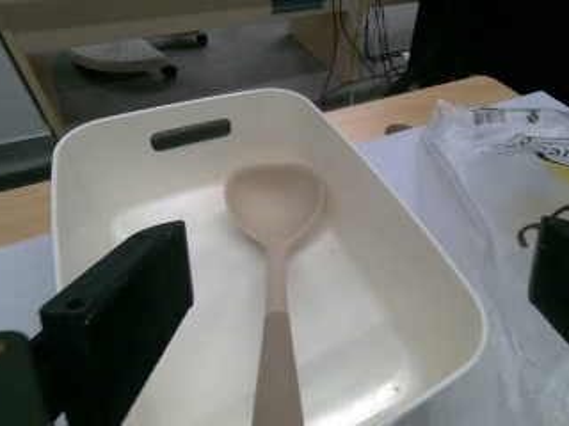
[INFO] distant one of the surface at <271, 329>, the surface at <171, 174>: surface at <171, 174>
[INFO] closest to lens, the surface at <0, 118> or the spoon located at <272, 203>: spoon located at <272, 203>
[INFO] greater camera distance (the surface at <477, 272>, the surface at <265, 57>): surface at <265, 57>
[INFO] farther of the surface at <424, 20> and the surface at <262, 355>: surface at <424, 20>
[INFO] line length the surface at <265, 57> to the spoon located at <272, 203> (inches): 66.5
